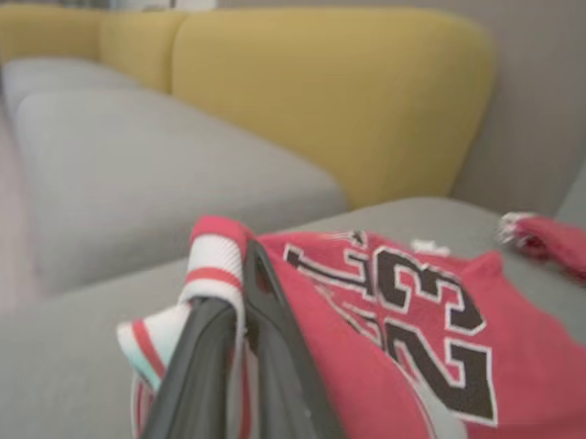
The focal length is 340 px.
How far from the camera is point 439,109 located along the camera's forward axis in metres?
0.696

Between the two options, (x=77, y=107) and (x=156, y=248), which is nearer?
(x=156, y=248)

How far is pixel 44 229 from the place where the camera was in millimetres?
491

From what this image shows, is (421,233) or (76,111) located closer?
(421,233)

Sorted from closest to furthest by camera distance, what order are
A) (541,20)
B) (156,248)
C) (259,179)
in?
(156,248)
(259,179)
(541,20)

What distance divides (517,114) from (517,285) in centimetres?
56.6

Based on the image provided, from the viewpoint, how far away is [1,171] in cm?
117.6

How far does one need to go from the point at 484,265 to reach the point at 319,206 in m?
0.328

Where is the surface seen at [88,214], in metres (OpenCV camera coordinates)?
(-0.289, -0.008, 0.436)

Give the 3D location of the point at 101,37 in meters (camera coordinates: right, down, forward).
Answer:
(-1.229, -1.185, 1.991)

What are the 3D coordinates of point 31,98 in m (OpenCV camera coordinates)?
(-0.858, -0.405, 0.977)

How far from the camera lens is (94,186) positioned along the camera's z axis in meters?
0.486

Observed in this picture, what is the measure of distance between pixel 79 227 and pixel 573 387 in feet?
1.684

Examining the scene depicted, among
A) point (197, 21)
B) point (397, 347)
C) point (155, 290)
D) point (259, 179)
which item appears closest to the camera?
point (397, 347)

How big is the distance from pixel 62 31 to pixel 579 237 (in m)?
2.610

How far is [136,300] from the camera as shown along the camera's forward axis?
27.1 cm

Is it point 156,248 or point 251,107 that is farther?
point 251,107

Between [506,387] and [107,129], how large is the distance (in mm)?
786

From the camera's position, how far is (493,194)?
86.2 cm

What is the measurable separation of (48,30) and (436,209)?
244.9 centimetres

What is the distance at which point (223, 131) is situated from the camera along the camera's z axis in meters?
0.862

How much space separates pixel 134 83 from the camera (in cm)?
147.5

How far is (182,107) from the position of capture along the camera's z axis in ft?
3.531
